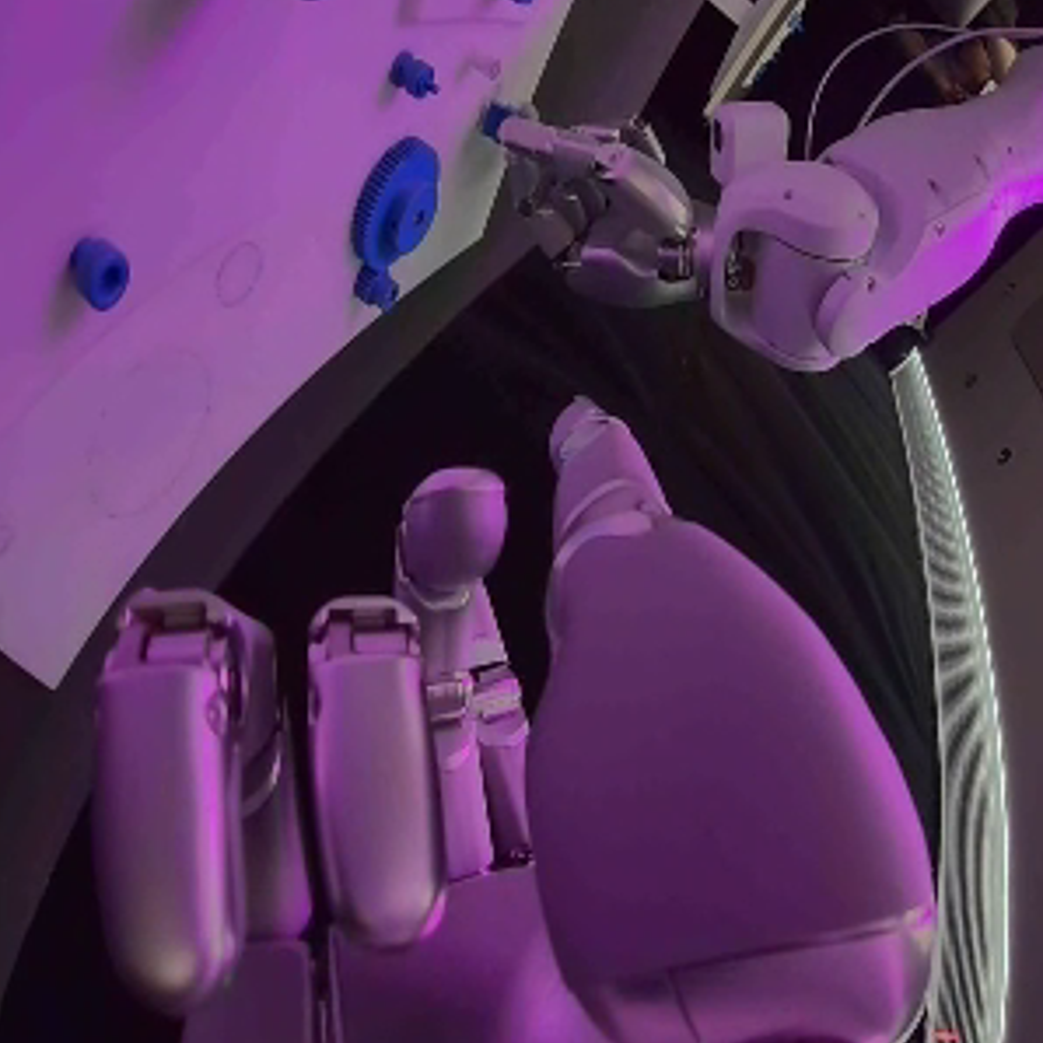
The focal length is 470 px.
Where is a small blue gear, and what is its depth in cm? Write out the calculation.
Position in the image: (397, 204)
Edges: (368, 263), (428, 144)
Size in the image = √((428 − 368)² + (263 − 144)²) = 133 px
Real size ≈ 5.8 cm
Depth = focal length × real size / size in the image = 470 × 5.8 / 133 = 20.5 cm
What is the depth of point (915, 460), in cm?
197.6
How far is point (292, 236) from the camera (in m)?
0.16
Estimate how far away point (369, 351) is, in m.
0.31
